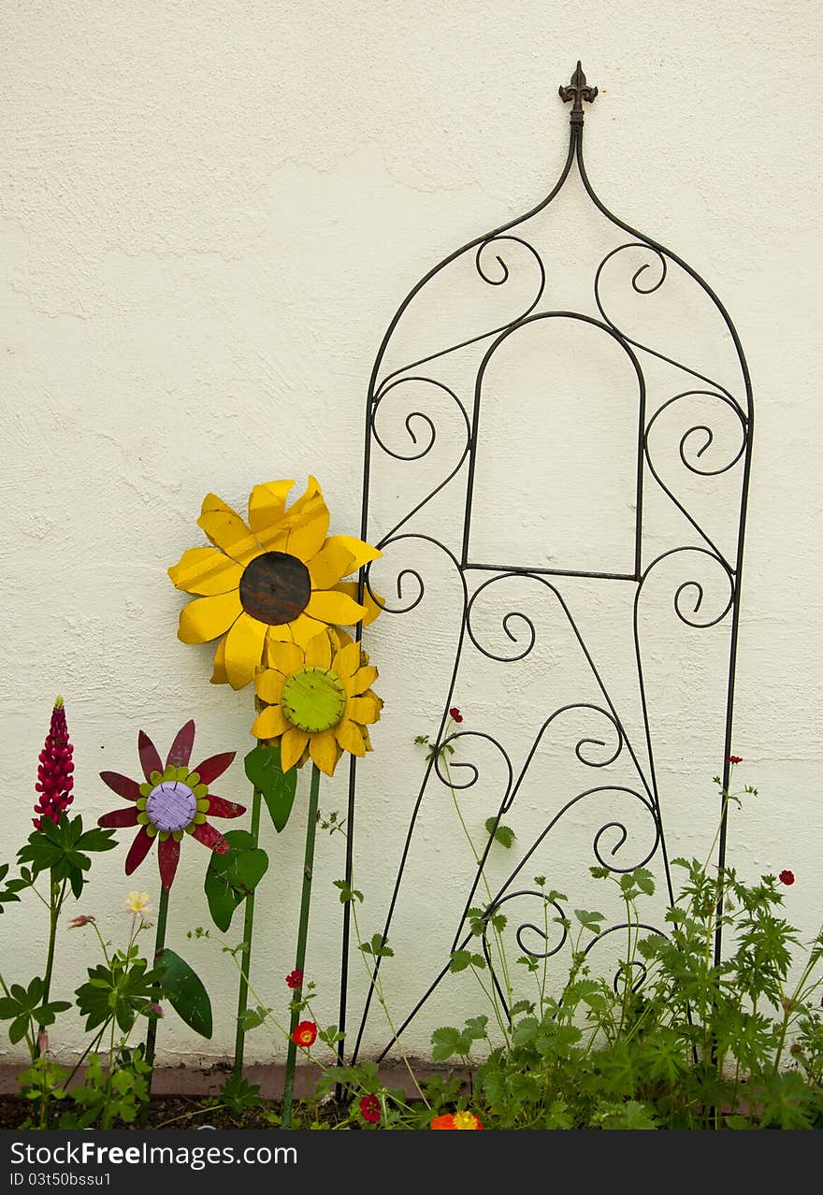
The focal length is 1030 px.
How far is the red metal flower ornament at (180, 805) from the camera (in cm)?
151.2
